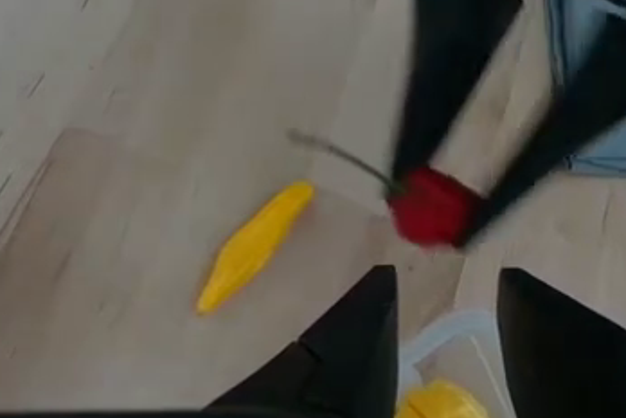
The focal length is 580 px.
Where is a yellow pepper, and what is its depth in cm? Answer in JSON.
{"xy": [249, 249], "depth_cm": 22.8}
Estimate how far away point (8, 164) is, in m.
0.198
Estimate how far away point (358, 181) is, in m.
0.268
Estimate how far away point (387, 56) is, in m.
0.285
